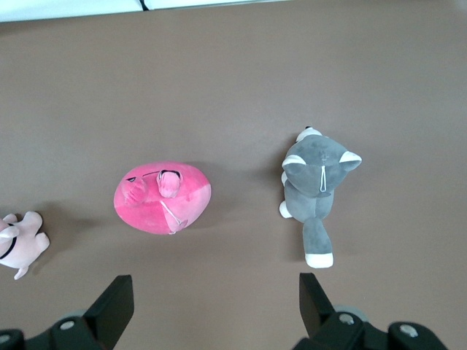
How far is the grey plush displaced vertically from the end effector's aim, in the end effector frame? Give it in inches.
1.7 up

What distance along the pointing axis separates the jaws from the grey plush? Give it in inches. Number only.
13.2

Could you work out how far sideways the hand must move to line up with the grey plush? Give it in inches.
6.2 to the right

